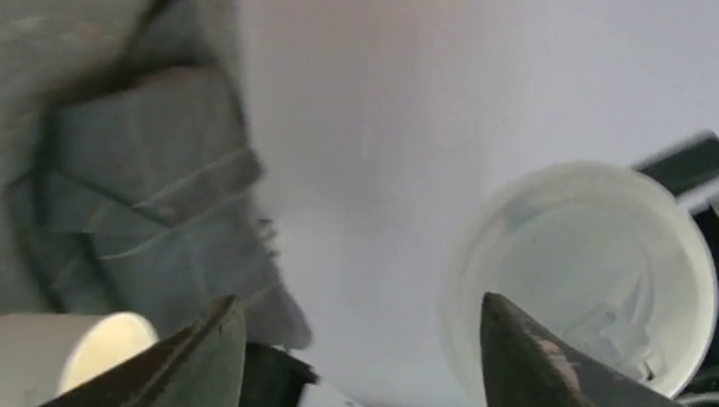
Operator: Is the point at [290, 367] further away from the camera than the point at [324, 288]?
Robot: No
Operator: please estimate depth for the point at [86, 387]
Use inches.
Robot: 3.6 inches
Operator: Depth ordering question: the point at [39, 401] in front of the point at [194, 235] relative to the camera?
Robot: Yes
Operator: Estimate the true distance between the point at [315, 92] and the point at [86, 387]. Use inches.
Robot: 27.5 inches
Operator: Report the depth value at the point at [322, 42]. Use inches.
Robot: 29.5 inches
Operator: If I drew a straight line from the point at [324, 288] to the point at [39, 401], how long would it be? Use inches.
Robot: 21.9 inches
